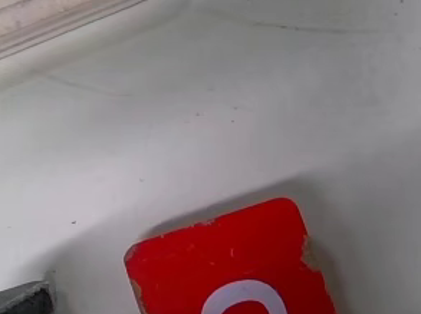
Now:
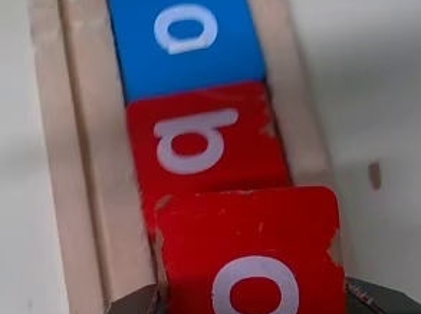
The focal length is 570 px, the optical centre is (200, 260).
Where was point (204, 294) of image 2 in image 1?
moved
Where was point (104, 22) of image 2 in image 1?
out of view
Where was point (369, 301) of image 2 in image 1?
on the gripper
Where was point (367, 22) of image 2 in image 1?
out of view
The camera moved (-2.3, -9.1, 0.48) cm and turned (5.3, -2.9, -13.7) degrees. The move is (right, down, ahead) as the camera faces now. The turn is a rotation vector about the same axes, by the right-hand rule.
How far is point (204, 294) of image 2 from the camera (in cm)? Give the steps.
Match in image 1: it moved, so can't triangulate
Depth ≈ 9.4 cm
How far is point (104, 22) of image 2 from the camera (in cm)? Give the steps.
Match in image 1: out of view, so can't triangulate
Depth ≈ 13.7 cm
